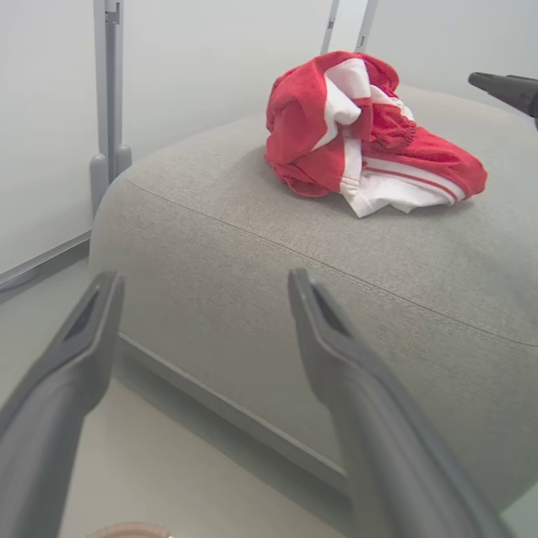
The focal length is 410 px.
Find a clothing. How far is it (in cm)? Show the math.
Position in the image: (350, 148)
Opposite edges: (289, 72), (414, 207)
Apparent size = sqrt((414 - 289)**2 + (207 - 72)**2) = 184 px
True size ~ 19.1 cm
Distance = focal length * true size / apparent size = 410 * 19.1 / 184 = 42.6 cm
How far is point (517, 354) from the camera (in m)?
0.34
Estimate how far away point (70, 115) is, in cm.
74.4
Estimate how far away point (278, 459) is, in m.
0.60
